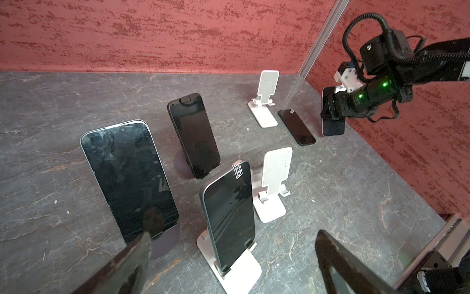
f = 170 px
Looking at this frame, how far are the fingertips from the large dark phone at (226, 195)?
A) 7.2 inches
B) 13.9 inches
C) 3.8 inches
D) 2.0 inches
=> C) 3.8 inches
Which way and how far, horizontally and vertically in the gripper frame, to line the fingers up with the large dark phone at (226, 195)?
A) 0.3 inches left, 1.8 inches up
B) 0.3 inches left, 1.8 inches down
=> B) 0.3 inches left, 1.8 inches down
